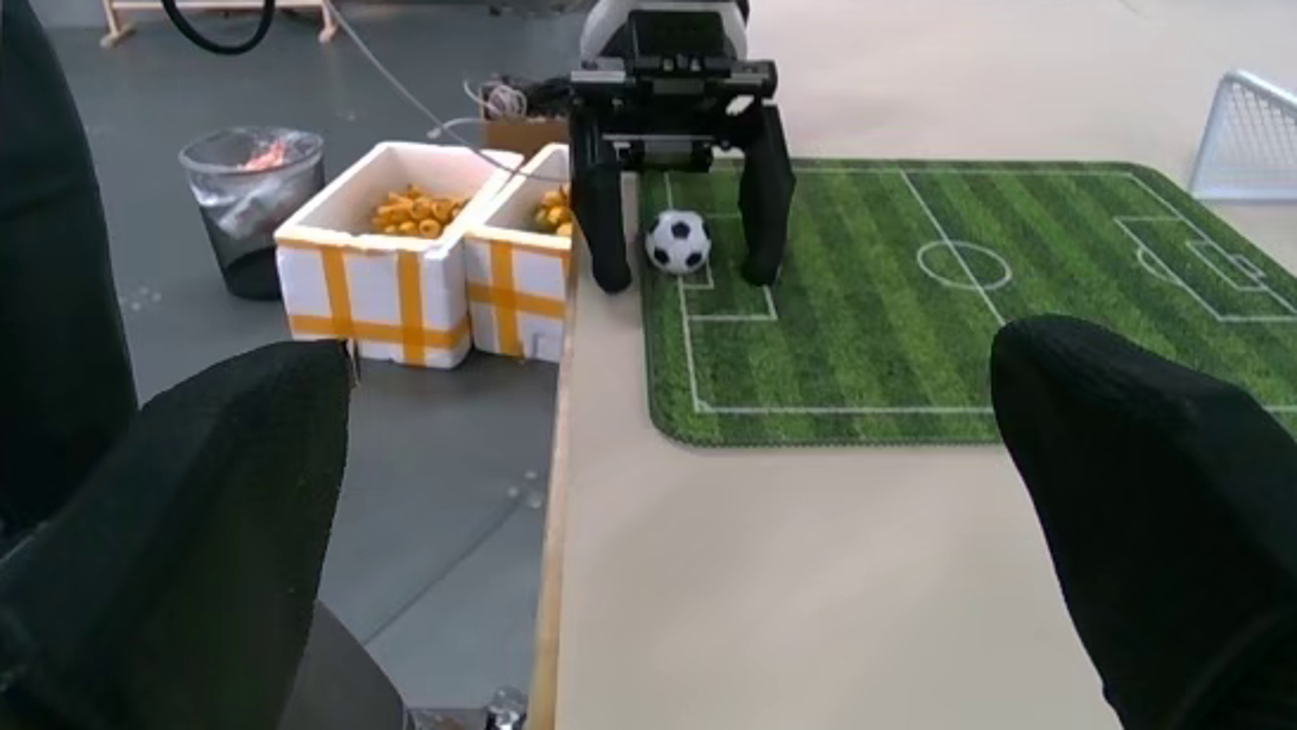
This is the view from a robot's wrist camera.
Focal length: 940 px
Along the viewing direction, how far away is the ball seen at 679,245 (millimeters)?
Looks like 327 millimeters.
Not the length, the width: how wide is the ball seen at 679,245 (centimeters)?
My estimate is 2.3 centimeters.
